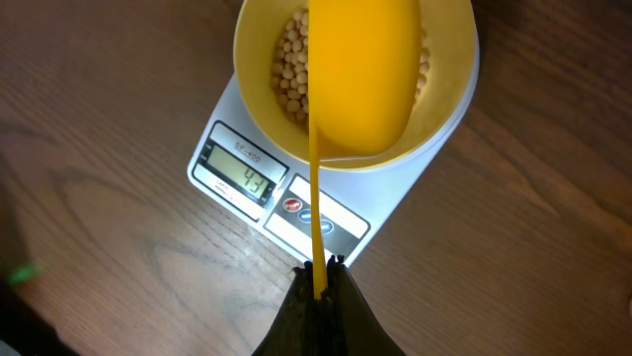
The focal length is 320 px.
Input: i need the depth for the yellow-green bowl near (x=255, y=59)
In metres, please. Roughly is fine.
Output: 0.18
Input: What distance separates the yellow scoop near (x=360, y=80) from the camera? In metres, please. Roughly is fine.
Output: 0.10
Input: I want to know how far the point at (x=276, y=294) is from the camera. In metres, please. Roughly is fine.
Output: 0.28
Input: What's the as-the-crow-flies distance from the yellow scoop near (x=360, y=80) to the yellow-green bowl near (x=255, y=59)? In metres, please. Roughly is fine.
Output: 0.10
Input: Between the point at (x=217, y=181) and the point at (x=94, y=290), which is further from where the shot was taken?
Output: point at (x=94, y=290)
